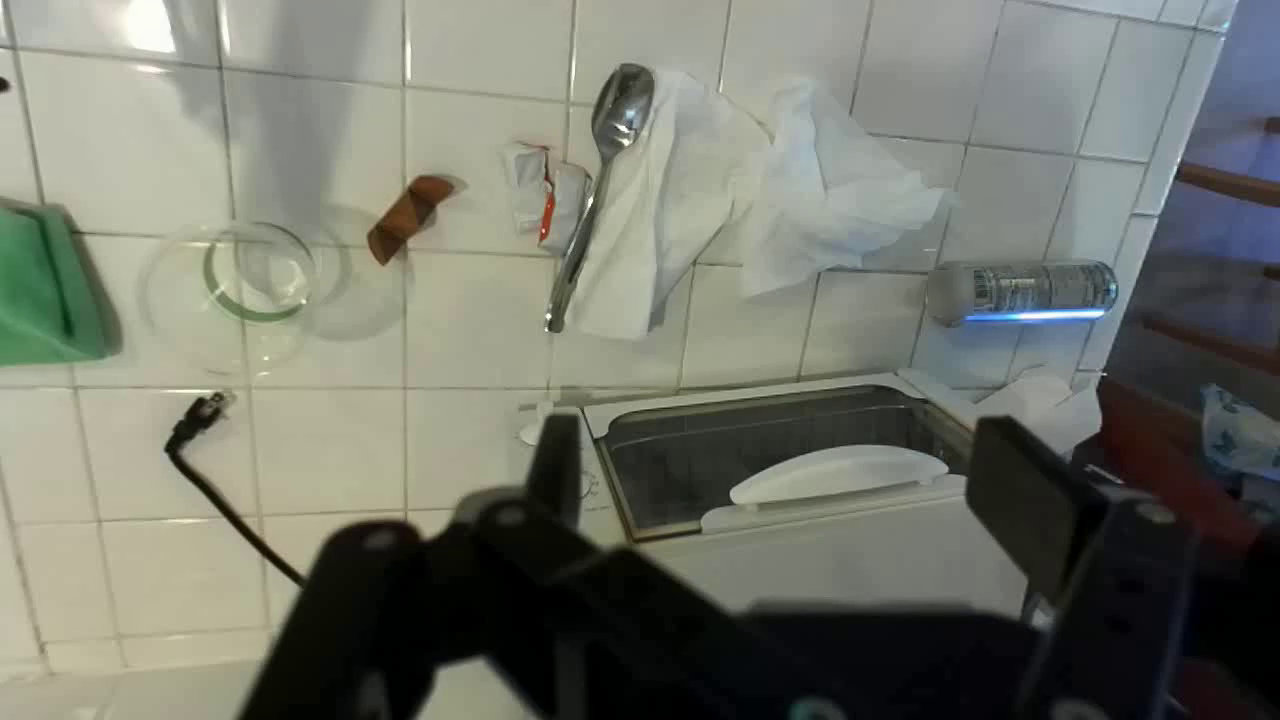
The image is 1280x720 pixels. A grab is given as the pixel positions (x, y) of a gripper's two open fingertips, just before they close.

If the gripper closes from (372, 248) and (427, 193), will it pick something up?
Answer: No

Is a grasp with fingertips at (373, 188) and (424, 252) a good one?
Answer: Yes

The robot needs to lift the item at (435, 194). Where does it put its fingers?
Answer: [[382, 188], [431, 233]]

